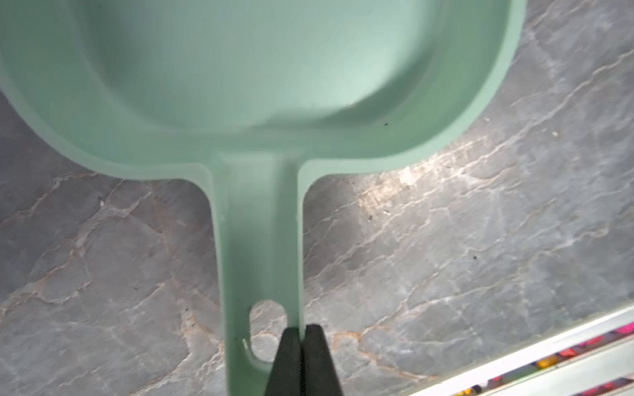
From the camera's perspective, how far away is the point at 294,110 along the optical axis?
104 millimetres

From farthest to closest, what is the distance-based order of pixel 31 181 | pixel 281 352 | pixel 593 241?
1. pixel 593 241
2. pixel 31 181
3. pixel 281 352

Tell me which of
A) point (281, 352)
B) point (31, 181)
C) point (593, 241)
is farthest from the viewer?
point (593, 241)

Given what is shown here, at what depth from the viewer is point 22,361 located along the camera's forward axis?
133 millimetres

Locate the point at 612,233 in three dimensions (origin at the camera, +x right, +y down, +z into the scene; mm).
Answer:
(126, 14, 130)

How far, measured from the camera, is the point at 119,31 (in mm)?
93

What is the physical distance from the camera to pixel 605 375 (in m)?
0.16

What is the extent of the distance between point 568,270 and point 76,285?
223mm

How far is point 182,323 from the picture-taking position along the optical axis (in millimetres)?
131

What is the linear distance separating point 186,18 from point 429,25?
0.283 feet

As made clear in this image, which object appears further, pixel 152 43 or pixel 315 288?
pixel 315 288

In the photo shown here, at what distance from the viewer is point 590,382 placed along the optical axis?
0.16 m

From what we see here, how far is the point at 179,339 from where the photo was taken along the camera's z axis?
0.13 meters

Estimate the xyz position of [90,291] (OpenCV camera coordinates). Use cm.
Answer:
(-10.6, 4.1, 12.3)

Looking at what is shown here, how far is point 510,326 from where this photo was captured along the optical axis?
0.467 feet

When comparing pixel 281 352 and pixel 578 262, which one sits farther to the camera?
pixel 578 262

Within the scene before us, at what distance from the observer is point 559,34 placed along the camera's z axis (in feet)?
0.34

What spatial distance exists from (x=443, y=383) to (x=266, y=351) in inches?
4.59

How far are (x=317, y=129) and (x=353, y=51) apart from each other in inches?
1.13

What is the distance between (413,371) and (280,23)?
0.16 metres

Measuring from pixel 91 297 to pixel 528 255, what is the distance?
199 millimetres

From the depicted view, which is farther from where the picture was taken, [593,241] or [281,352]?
[593,241]

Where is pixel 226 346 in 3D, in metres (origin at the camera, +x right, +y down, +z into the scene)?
(-0.033, 0.050, 0.100)
